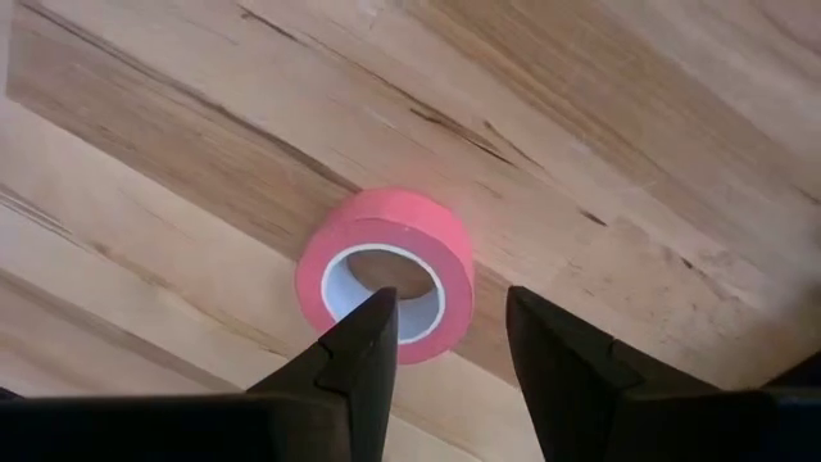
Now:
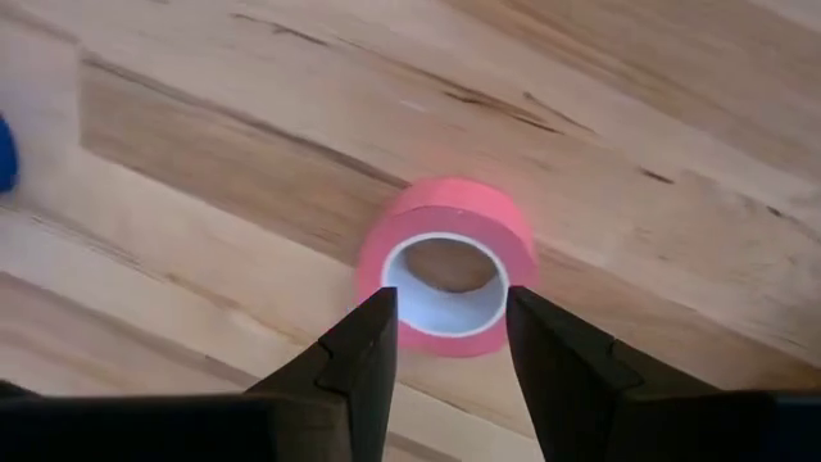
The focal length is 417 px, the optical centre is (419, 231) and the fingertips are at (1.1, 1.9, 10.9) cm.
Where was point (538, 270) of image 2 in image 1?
[474, 291]
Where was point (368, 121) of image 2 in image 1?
[329, 122]
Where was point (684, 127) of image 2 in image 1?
[624, 179]
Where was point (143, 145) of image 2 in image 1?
[79, 106]
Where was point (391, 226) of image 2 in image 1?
[339, 230]
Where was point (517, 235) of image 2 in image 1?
[459, 258]
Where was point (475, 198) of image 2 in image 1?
[424, 215]
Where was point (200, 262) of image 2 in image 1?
[133, 236]
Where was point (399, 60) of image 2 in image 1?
[368, 69]
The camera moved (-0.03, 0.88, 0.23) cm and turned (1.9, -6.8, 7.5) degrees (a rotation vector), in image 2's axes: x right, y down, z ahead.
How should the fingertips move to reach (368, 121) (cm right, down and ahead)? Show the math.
Same point in image 1: (329, 122)
Lens distortion: small
Corrected for the turn = (329, 122) rotated by (-1.9, 6.8, -7.5) degrees = (368, 148)
Shift in y = 148 - 121 = 27 px
Pixels from centre = 148 - 231 = -83 px
Depth = (focal length * move down - pixels from centre * move ahead) / shift = (417 * 0.88 - (-83) * 0.23) / 27 = (366.96 - (-19.09)) / 27 = 386.05 / 27 = 14.3 cm
Right of the camera = (x - centre x) * depth / focal length = (368 - 419) * 14.3 / 417 = -1.7 cm
Down from the camera = (y - centre y) * depth / focal length = (121 - 231) * 14.3 / 417 = -3.8 cm
From the fingertips = (right, down, depth) - fingertips = (-1.7, -3.8, 14.3) - (1.1, 1.9, 10.9) = (-2.8, -5.7, 3.4) cm
Between the fingers? no
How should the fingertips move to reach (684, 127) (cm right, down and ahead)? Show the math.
Same point in image 1: (624, 179)
Lens distortion: small
Corrected for the turn = (624, 179) rotated by (-1.9, 6.8, -7.5) degrees = (680, 159)
Shift in y = 159 - 127 = 32 px
Pixels from centre = 159 - 231 = -72 px
Depth = (focal length * move down - pixels from centre * move ahead) / shift = (417 * 0.88 - (-72) * 0.23) / 32 = (366.96 - (-16.56)) / 32 = 383.52 / 32 = 12.0 cm
Right of the camera = (x - centre x) * depth / focal length = (684 - 419) * 12.0 / 417 = 7.6 cm
Down from the camera = (y - centre y) * depth / focal length = (127 - 231) * 12.0 / 417 = -3.0 cm
From the fingertips = (right, down, depth) - fingertips = (7.6, -3.0, 12.0) - (1.1, 1.9, 10.9) = (6.5, -4.9, 1.1) cm
Between the fingers? no
